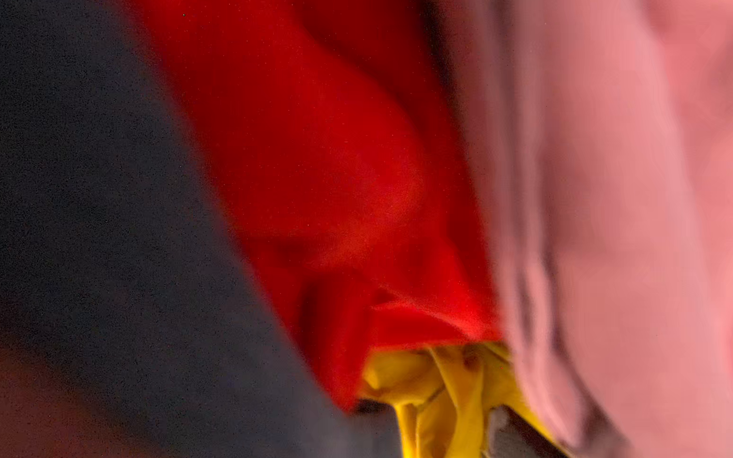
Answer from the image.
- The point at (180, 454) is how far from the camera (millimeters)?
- Its depth is about 51 mm.
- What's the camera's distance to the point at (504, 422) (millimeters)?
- Roughly 92 mm from the viewpoint.
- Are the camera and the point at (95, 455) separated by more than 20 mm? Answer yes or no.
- Yes
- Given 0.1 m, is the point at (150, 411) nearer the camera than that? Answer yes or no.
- Yes
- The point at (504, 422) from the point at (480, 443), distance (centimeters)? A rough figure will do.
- Somewhere around 5 cm.
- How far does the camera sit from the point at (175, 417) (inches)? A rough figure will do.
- That's 2 in.
